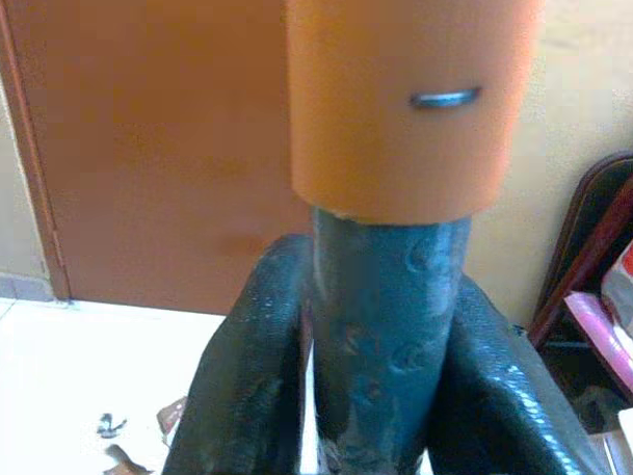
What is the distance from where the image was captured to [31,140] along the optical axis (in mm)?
913

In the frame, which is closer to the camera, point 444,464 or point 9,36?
point 444,464

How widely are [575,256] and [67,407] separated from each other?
1.230 metres

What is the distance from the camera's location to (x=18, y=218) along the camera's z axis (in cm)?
101.6

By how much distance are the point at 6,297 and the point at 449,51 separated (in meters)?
1.396

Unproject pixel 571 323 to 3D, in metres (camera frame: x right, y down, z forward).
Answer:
(0.605, 0.205, 0.998)

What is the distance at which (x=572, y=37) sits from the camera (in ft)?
2.785

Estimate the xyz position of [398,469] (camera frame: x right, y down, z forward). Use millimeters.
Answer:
(13, 37, 67)

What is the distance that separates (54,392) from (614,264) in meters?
1.288

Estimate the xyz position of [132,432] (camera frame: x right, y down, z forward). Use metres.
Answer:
(-0.400, 0.425, 0.913)

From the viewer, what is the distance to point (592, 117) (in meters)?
0.933

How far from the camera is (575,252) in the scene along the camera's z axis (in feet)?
3.301

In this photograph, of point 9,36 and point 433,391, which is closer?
point 433,391

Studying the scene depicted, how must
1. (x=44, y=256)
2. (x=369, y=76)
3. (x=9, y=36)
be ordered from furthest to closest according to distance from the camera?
1. (x=44, y=256)
2. (x=9, y=36)
3. (x=369, y=76)

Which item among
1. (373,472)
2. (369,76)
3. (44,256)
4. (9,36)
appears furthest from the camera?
(44,256)

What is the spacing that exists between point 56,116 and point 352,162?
103.6 centimetres

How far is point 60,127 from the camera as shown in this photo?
0.902 m

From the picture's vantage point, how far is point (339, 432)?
6.6 cm

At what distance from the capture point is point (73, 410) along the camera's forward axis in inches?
37.01

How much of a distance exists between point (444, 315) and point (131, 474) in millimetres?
984

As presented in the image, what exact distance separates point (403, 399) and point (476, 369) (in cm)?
1.1

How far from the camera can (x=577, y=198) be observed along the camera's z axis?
3.175 feet
